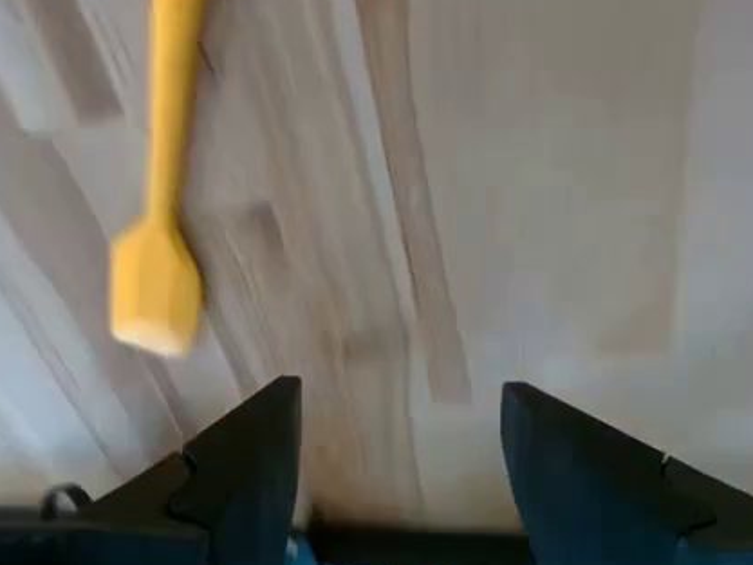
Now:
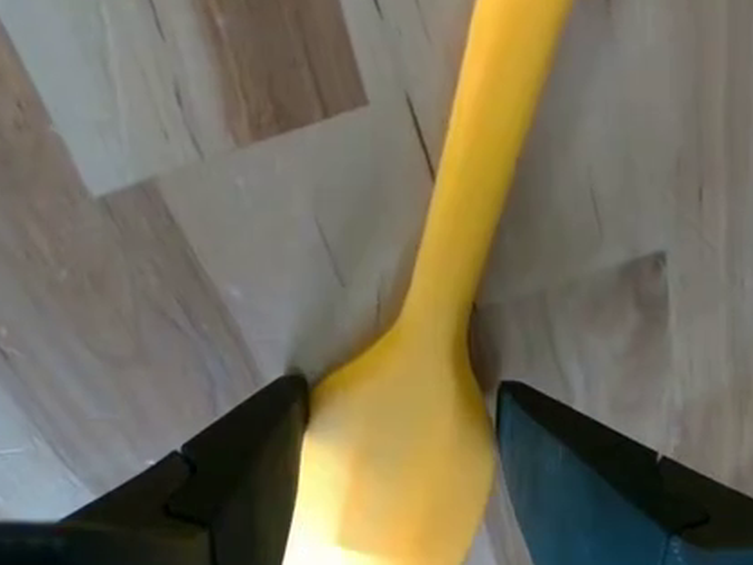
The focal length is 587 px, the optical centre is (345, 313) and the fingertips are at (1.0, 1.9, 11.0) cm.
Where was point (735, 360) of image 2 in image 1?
[324, 268]
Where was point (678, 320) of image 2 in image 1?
[286, 240]
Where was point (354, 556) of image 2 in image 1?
[143, 318]
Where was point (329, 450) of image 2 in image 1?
[130, 265]
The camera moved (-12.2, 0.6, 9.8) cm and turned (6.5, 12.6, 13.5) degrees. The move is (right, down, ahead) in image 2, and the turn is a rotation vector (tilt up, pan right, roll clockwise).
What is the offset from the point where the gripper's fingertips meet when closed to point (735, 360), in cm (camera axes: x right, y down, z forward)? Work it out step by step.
In image 1: (324, 268)
Lens distortion: small
With the camera's turn undone = (324, 268) rotated by (-6.5, -12.6, -13.5) degrees = (190, 356)
Shift in x = 190 − 735 = -545 px
Pixels from centre = 190 − 345 = -155 px
Depth = (focal length × move right − pixels from centre × move ahead) ÷ shift = (587 × (-12.2) − (-155) × 9.8) ÷ (-545) = (-7161.4 − (-1519)) ÷ (-545) = -5642.4 ÷ (-545) = 10.4 cm
Right of the camera = (x − centre x) × depth ÷ focal length = (735 − 345) × 10.4 ÷ 587 = 6.9 cm
Down from the camera = (y − centre y) × depth ÷ focal length = (360 − 313) × 10.4 ÷ 587 = 0.8 cm
Offset = (right, down, depth) − fingertips = (6.9, 0.8, 10.4) − (1.0, 1.9, 11.0) = (5.9, -1.1, -0.6) cm
Is that point where the fingertips would close? no
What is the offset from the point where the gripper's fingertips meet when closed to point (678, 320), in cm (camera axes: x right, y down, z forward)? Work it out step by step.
In image 1: (286, 240)
Lens distortion: small
With the camera's turn undone = (286, 240) rotated by (-6.5, -12.6, -13.5) degrees = (144, 337)
Shift in x = 144 − 678 = -534 px
Pixels from centre = 144 − 345 = -201 px
Depth = (focal length × move right − pixels from centre × move ahead) ÷ shift = (587 × (-12.2) − (-201) × 9.8) ÷ (-534) = (-7161.4 − (-1969.8)) ÷ (-534) = -5191.6 ÷ (-534) = 9.7 cm
Right of the camera = (x − centre x) × depth ÷ focal length = (678 − 345) × 9.7 ÷ 587 = 5.5 cm
Down from the camera = (y − centre y) × depth ÷ focal length = (320 − 313) × 9.7 ÷ 587 = 0.1 cm
Offset = (right, down, depth) − fingertips = (5.5, 0.1, 9.7) − (1.0, 1.9, 11.0) = (4.5, -1.8, -1.3) cm
Is that point where the fingertips would close? no
